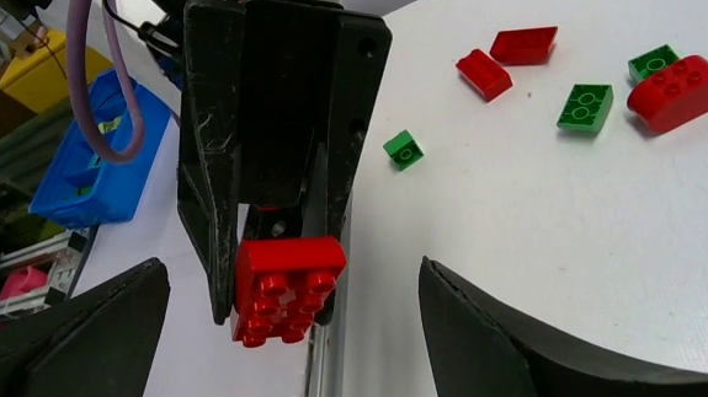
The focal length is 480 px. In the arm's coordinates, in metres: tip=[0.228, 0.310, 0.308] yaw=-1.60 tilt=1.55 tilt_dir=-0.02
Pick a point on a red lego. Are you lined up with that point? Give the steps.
Red lego: at (671, 97)
Spot straight below the gripper: (304, 277)
Offset right in the picture: about 0.188 m
Offset up in the picture: about 0.225 m
Picture right, in the arm's axes = (cos(yaw), sin(yaw)) = (cos(-1.60), sin(-1.60)) = (-0.029, -1.000)
Picture up, in the arm's axes = (-sin(yaw), cos(yaw)) = (1.000, -0.029)
Move = offset right * picture right + offset up * picture up = 0.188 * (-0.029, -1.000) + 0.225 * (1.000, -0.029) = (0.220, -0.195) m
Target = tip + move = (0.228, 0.310) + (0.220, -0.195) = (0.448, 0.115) m
Distance to move = sqrt(0.220^2 + (-0.195)^2) = 0.294 m
Lined up (within 0.02 m)? 0.294 >= 0.02, so no
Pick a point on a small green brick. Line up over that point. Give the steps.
Small green brick: at (589, 103)
Spot straight below the gripper: (304, 277)
Offset right in the picture: about 0.138 m
Offset up in the picture: about 0.265 m
Picture right, in the arm's axes = (cos(yaw), sin(yaw)) = (cos(-1.60), sin(-1.60)) = (-0.029, -1.000)
Picture up, in the arm's axes = (-sin(yaw), cos(yaw)) = (1.000, -0.029)
Move = offset right * picture right + offset up * picture up = 0.138 * (-0.029, -1.000) + 0.265 * (1.000, -0.029) = (0.261, -0.146) m
Target = tip + move = (0.228, 0.310) + (0.261, -0.146) = (0.489, 0.164) m
Distance to move = sqrt(0.261^2 + (-0.146)^2) = 0.299 m
Lined up before moving (within 0.02 m)? 0.299 >= 0.02, so no
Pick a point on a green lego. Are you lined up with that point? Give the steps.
Green lego: at (663, 57)
Spot straight below the gripper: (304, 277)
Offset right in the picture: about 0.206 m
Offset up in the picture: about 0.288 m
Picture right, in the arm's axes = (cos(yaw), sin(yaw)) = (cos(-1.60), sin(-1.60)) = (-0.029, -1.000)
Picture up, in the arm's axes = (-sin(yaw), cos(yaw)) = (1.000, -0.029)
Move = offset right * picture right + offset up * picture up = 0.206 * (-0.029, -1.000) + 0.288 * (1.000, -0.029) = (0.282, -0.214) m
Target = tip + move = (0.228, 0.310) + (0.282, -0.214) = (0.510, 0.096) m
Distance to move = sqrt(0.282^2 + (-0.214)^2) = 0.354 m
Lined up (within 0.02 m)? 0.354 >= 0.02, so no
